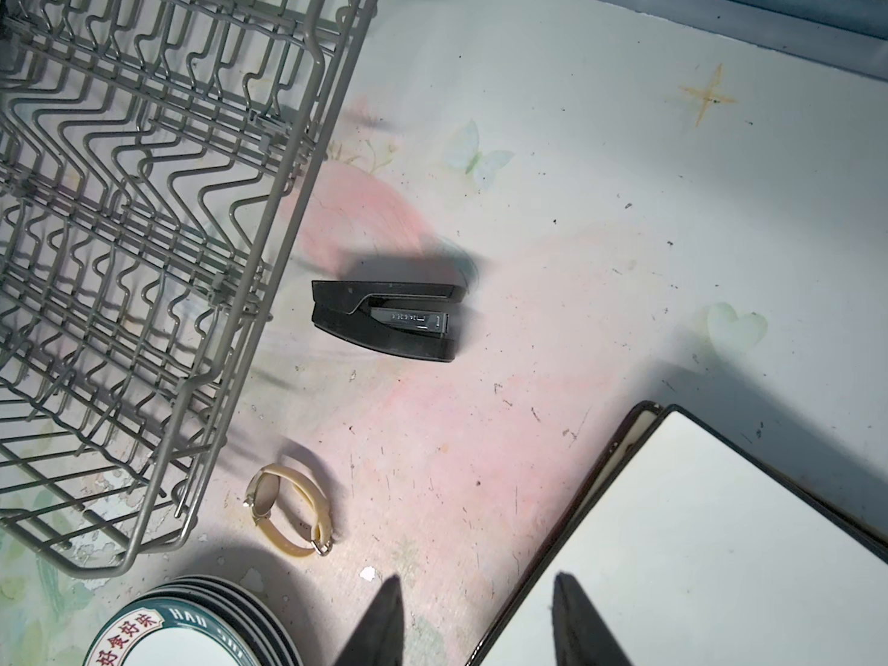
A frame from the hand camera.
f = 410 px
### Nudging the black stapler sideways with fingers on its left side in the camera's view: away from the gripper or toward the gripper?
Toward the gripper.

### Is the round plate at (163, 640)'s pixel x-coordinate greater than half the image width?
No.

